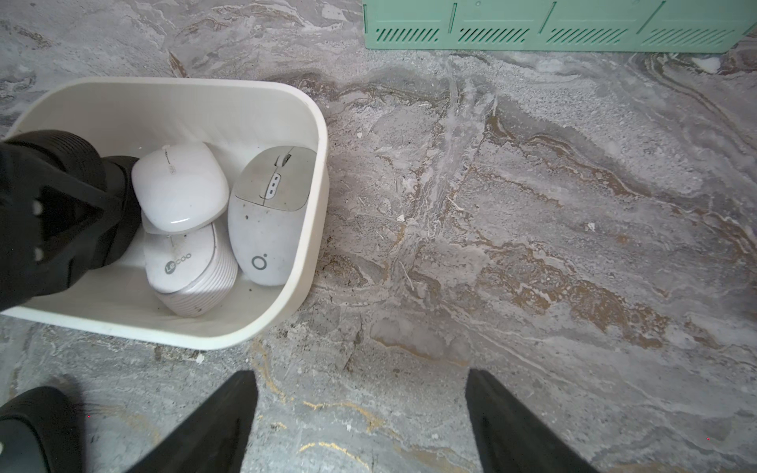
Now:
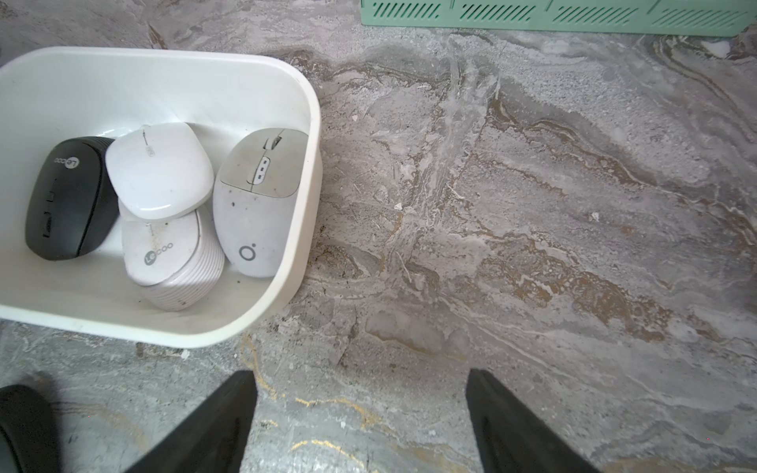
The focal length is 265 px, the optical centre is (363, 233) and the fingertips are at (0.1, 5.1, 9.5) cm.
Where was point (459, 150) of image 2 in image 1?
[458, 164]
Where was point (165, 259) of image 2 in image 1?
[183, 268]
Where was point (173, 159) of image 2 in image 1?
[192, 176]
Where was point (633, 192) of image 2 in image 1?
[628, 203]
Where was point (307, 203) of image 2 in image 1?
[315, 216]
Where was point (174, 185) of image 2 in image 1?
[193, 200]
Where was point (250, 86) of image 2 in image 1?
[263, 108]
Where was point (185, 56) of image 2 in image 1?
[204, 83]
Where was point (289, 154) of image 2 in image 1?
[298, 170]
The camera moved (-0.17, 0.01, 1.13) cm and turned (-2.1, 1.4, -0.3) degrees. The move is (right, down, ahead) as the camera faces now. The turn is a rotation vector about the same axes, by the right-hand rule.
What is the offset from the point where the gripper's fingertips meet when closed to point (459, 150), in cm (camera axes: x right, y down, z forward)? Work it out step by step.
Match in image 1: (458, 164)
Lens distortion: small
Corrected for the turn = (458, 164) rotated by (2.1, -1.4, 0.3) degrees = (452, 155)
Parallax in x = 452 - 459 = -7 px, too small to triangulate
Depth by eye ~ 21.8 cm
Right of the camera ~ 7.9 cm
Down from the camera ~ -6.4 cm
Offset = (right, down, depth) - fingertips = (7.9, -6.4, 21.8) - (0.1, 5.1, 9.5) = (7.8, -11.5, 12.3) cm
Between the fingers? no
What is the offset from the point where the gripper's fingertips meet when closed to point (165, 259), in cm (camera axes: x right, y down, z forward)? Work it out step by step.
Match in image 1: (183, 268)
Lens distortion: small
Corrected for the turn = (183, 268) rotated by (2.1, -1.4, 0.3) degrees = (174, 258)
Parallax in x = 174 - 165 = 9 px, too small to triangulate
Depth by eye ~ 17.5 cm
Right of the camera = (x - centre x) * depth / focal length = (165 - 363) * 17.5 / 265 = -13.1 cm
Down from the camera = (y - centre y) * depth / focal length = (259 - 233) * 17.5 / 265 = 1.7 cm
Offset = (right, down, depth) - fingertips = (-13.1, 1.7, 17.5) - (0.1, 5.1, 9.5) = (-13.2, -3.4, 8.0) cm
Between the fingers? no
